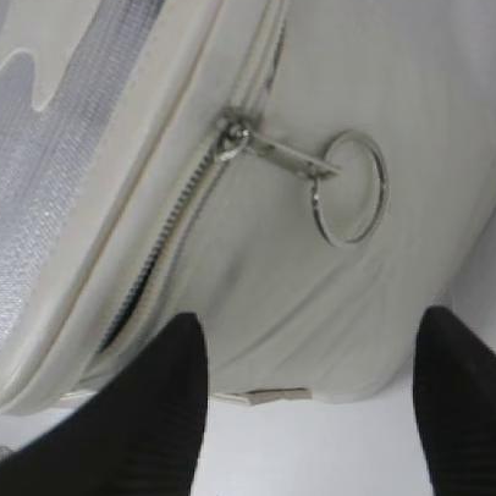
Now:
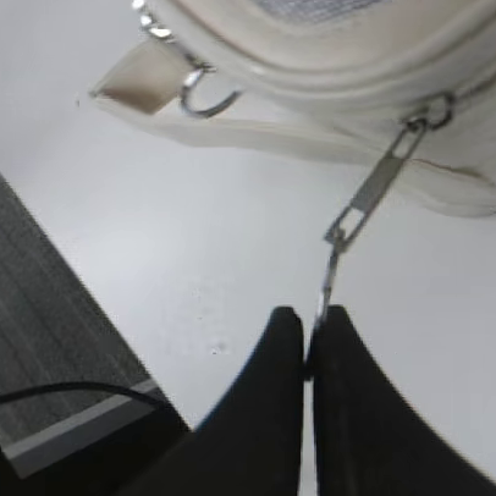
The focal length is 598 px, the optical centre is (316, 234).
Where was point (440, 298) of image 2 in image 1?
[314, 480]
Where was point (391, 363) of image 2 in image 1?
out of view
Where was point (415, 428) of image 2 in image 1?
on the gripper
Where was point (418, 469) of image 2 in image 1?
on the gripper
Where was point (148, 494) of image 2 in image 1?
on the gripper
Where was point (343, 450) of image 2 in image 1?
on the gripper
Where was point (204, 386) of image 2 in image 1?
out of view
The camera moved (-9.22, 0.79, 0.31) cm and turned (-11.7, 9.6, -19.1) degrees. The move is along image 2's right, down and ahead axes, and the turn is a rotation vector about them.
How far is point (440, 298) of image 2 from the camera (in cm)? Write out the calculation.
In image 1: (314, 480)
Lens distortion: small
Without the rotation = (314, 480) rotated by (11.7, -9.6, 19.1) degrees = (159, 323)
Parallax in x = 159 - 440 = -281 px
Pixels from centre = 159 - 316 = -157 px
Depth = (focal length * move right - pixels from centre * move ahead) / parallax = (598 * (-9.22) - (-157) * 0.31) / (-281) = (-5513.56 - (-48.67)) / (-281) = -5464.89 / (-281) = 19.4 cm
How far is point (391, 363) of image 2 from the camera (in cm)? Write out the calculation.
In image 1: out of view, so can't triangulate
Estimated depth: about 19.8 cm
